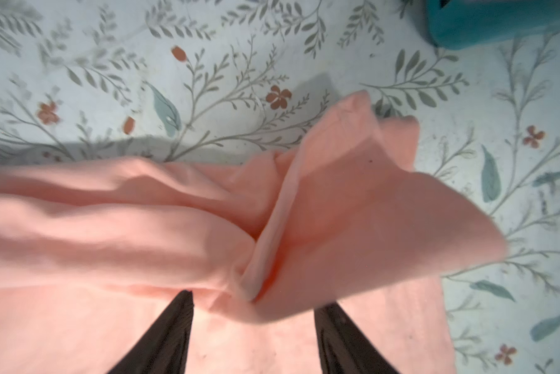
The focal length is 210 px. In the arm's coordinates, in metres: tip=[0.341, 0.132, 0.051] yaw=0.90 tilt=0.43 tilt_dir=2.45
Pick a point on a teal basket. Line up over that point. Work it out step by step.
Teal basket: pixel (465, 22)
Spot straight below the gripper: (252, 263)
Offset right in the image: about 0.104 m
Offset up in the image: about 0.122 m
Image right, in the arm's axes = (cos(yaw), sin(yaw)) = (cos(0.90), sin(0.90)) = (0.622, 0.783)
Image up, in the arm's axes = (-sin(yaw), cos(yaw)) = (-0.783, 0.622)
Move = offset right * image right + offset up * image up = 0.104 * (0.622, 0.783) + 0.122 * (-0.783, 0.622) = (-0.031, 0.157) m
Goal = tip + move = (0.341, 0.132) + (-0.031, 0.157) = (0.310, 0.289) m
Distance to move = sqrt((-0.031)^2 + 0.157^2) = 0.160 m
Lined up already (within 0.02 m)? 0.160 >= 0.02, so no
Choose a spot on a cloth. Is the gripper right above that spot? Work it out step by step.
Cloth: pixel (86, 237)
Spot straight below the gripper: (252, 263)
Offset right in the image: about -0.081 m
Offset up in the image: about 0.025 m
Image right, in the arm's axes = (cos(yaw), sin(yaw)) = (cos(0.90), sin(0.90)) = (0.622, 0.783)
Image up, in the arm's axes = (-sin(yaw), cos(yaw)) = (-0.783, 0.622)
Move = offset right * image right + offset up * image up = -0.081 * (0.622, 0.783) + 0.025 * (-0.783, 0.622) = (-0.070, -0.048) m
Goal = tip + move = (0.341, 0.132) + (-0.070, -0.048) = (0.271, 0.084) m
Distance to move = sqrt((-0.070)^2 + (-0.048)^2) = 0.085 m
Lined up (within 0.02 m)? 0.085 >= 0.02, so no
